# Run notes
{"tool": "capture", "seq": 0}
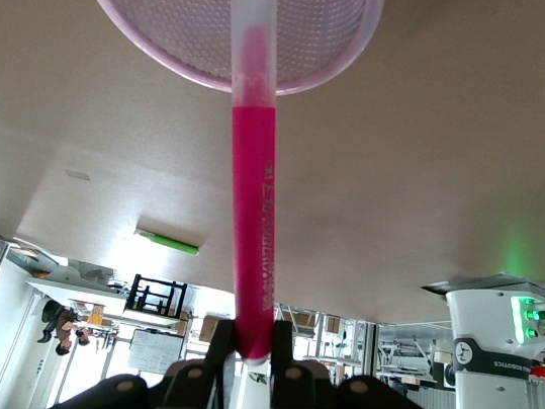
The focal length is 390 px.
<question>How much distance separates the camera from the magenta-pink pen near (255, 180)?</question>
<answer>12.4 cm.</answer>
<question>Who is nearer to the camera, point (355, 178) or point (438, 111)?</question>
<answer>Point (438, 111).</answer>
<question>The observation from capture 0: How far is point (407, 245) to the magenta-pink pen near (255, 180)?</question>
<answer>49.5 cm.</answer>
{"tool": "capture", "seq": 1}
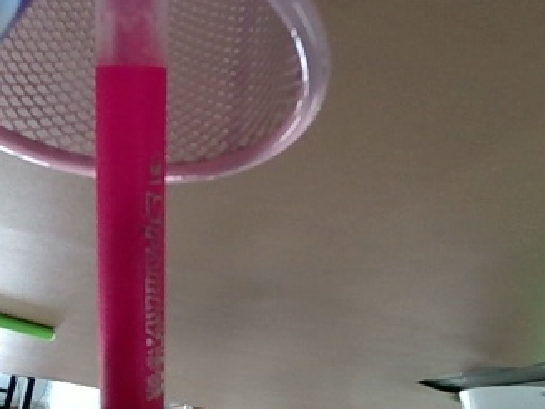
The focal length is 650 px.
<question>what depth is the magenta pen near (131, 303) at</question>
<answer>13.3 cm.</answer>
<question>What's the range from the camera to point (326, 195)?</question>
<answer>37.7 cm.</answer>
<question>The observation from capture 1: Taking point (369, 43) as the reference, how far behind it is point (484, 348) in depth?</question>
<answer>38.9 cm.</answer>
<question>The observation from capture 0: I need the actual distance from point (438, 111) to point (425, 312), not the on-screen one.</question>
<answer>85.7 cm.</answer>
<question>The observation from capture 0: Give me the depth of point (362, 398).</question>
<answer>10.4 cm.</answer>
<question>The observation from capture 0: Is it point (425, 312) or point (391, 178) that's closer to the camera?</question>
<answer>Point (391, 178).</answer>
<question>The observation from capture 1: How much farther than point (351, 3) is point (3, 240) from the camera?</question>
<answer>25.4 cm.</answer>
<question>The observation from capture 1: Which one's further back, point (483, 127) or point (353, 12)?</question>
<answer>Point (483, 127).</answer>
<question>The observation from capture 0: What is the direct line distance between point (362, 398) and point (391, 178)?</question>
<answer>31.6 cm.</answer>
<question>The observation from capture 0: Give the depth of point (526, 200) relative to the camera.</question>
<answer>38.8 cm.</answer>
